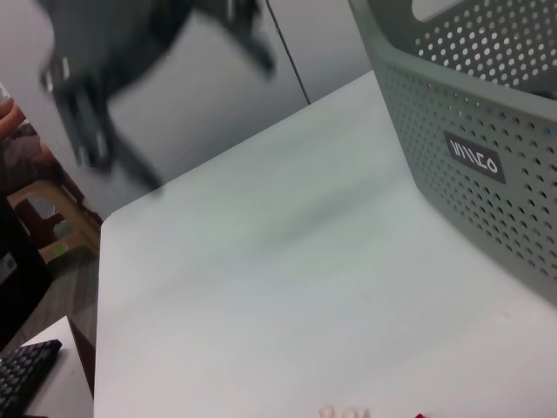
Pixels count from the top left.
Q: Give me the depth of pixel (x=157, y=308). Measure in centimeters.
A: 51.9 centimeters from the camera.
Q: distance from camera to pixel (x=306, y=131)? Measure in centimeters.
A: Depth: 70.3 centimeters.
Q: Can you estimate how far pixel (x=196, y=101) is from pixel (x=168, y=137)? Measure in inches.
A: Somewhere around 2.8 inches.
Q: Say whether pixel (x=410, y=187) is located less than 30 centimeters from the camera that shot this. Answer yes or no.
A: no
